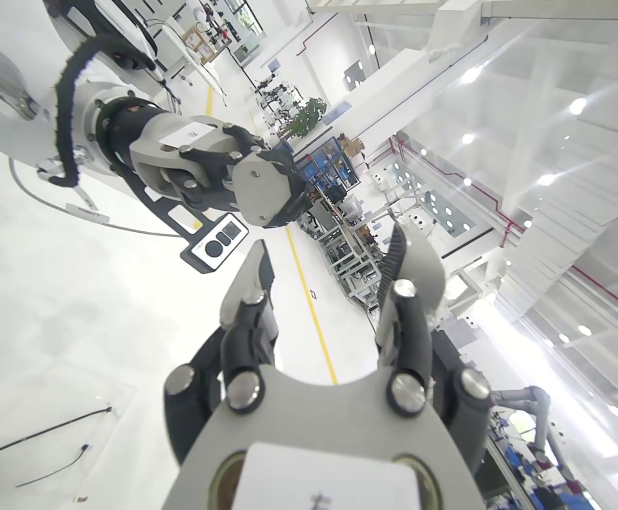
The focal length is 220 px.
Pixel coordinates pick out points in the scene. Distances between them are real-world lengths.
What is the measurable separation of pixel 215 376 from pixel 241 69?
801.1cm

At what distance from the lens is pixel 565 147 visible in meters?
3.495

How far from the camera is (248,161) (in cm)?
13.5

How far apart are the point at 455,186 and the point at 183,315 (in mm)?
7173

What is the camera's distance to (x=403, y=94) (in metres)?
5.124

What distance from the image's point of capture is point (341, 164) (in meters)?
5.242

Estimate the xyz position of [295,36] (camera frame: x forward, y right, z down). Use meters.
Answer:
(5.968, -0.886, -5.613)

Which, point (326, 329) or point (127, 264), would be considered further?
point (326, 329)

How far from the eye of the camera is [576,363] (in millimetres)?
4790

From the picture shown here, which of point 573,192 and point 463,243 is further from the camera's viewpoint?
point 463,243

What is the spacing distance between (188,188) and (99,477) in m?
0.359

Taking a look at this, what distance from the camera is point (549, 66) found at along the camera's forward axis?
3428 mm

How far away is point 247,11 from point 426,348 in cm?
813.9

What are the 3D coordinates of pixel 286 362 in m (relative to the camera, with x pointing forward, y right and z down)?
(1.696, -0.325, 0.981)

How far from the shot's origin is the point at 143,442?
28.6 centimetres

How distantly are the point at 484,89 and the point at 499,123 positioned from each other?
823 mm

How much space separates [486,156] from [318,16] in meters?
5.836

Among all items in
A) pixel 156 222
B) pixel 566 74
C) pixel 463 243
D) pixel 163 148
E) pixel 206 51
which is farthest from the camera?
pixel 463 243

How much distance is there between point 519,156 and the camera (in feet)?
14.466

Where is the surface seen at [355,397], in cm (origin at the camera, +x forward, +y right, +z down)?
(5.5, 0.7, 4.1)

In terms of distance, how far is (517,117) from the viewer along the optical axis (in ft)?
13.973

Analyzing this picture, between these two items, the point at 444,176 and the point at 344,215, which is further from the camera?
the point at 444,176

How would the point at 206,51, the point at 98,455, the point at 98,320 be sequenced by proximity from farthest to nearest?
1. the point at 206,51
2. the point at 98,320
3. the point at 98,455
